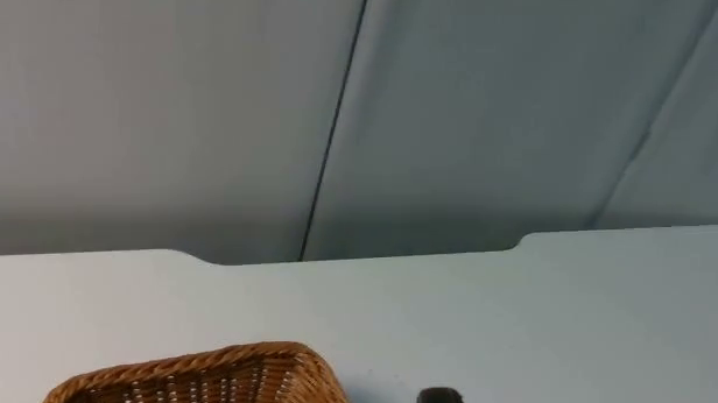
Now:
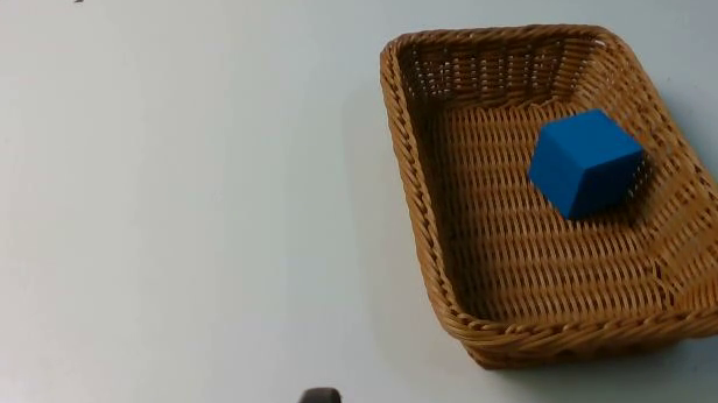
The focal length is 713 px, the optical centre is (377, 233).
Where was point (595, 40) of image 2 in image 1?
[294, 358]
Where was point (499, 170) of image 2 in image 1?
out of view
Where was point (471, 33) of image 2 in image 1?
[155, 367]
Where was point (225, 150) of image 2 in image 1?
out of view
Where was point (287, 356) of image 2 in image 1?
out of view
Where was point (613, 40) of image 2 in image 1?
[313, 359]
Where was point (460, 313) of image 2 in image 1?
out of view
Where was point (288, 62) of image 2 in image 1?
out of view
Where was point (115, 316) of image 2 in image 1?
out of view
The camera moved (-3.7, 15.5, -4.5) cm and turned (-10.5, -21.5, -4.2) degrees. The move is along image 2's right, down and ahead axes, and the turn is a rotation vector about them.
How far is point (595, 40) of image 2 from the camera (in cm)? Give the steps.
Match in image 1: (294, 358)
Lens distortion: small
Corrected for the turn = (294, 358) rotated by (10.5, 21.5, 4.2) degrees = (562, 230)
Shift in y = 230 - 40 = 190 px
Pixels from centre = 230 - 233 = -3 px
Depth = (focal length * move down - pixels from centre * move ahead) / shift = (713 * 15.5 - (-3) * (-4.5)) / 190 = (11051.5 - 13.5) / 190 = 11038 / 190 = 58.1 cm
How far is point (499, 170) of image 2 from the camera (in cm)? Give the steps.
Match in image 1: out of view, so can't triangulate
Depth: about 55.7 cm
